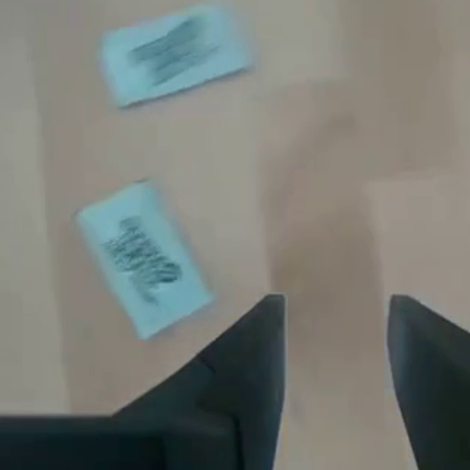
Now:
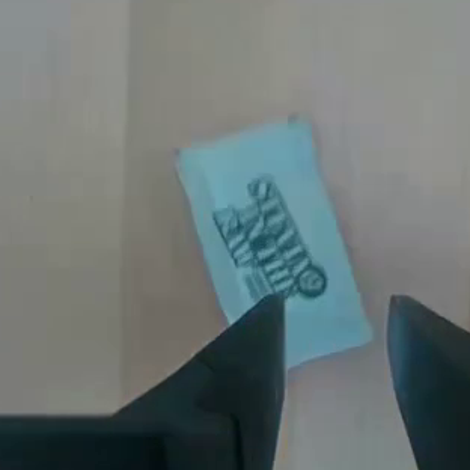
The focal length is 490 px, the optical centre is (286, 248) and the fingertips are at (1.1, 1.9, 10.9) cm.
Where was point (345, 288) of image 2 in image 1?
[190, 273]
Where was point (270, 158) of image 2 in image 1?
[131, 206]
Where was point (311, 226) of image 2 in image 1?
[164, 240]
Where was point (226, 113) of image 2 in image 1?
[102, 186]
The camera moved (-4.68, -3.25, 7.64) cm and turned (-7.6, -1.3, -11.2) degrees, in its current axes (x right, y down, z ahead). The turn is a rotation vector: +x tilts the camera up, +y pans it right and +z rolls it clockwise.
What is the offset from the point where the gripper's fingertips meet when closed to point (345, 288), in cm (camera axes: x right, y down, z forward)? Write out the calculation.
Same point in image 1: (190, 273)
Lens distortion: small
Without the rotation = (190, 273) rotated by (7.6, 1.3, 11.2) degrees = (204, 190)
Shift in x = 204 − 345 = -141 px
Pixels from centre = 204 − 286 = -82 px
Depth = (focal length × move right − pixels from centre × move ahead) / shift = (490 × (-4.68) − (-82) × 7.64) / (-141) = (-2293.2 − (-626.48)) / (-141) = -1666.72 / (-141) = 11.8 cm
Right of the camera = (x − centre x) × depth / focal length = (345 − 286) × 11.8 / 490 = 1.4 cm
Down from the camera = (y − centre y) × depth / focal length = (288 − 248) × 11.8 / 490 = 1.0 cm
From the fingertips = (right, down, depth) − fingertips = (1.4, 1.0, 11.8) − (1.1, 1.9, 10.9) = (0.3, -0.9, 0.9) cm
Would closing now pinch that exact spot? maybe
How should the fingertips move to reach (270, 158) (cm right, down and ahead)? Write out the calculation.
Same point in image 1: (131, 206)
Lens distortion: small
Without the rotation = (131, 206) rotated by (7.6, 1.3, 11.2) degrees = (157, 111)
Shift in x = 157 − 270 = -113 px
Pixels from centre = 157 − 286 = -129 px
Depth = (focal length × move right − pixels from centre × move ahead) / shift = (490 × (-4.68) − (-129) × 7.64) / (-113) = (-2293.2 − (-985.56)) / (-113) = -1307.64 / (-113) = 11.6 cm
Right of the camera = (x − centre x) × depth / focal length = (270 − 286) × 11.6 / 490 = -0.4 cm
Down from the camera = (y − centre y) × depth / focal length = (158 − 248) × 11.6 / 490 = -2.1 cm
From the fingertips = (right, down, depth) − fingertips = (-0.4, -2.1, 11.6) − (1.1, 1.9, 10.9) = (-1.5, -4.0, 0.7) cm
Would closing now pinch that exact spot? no
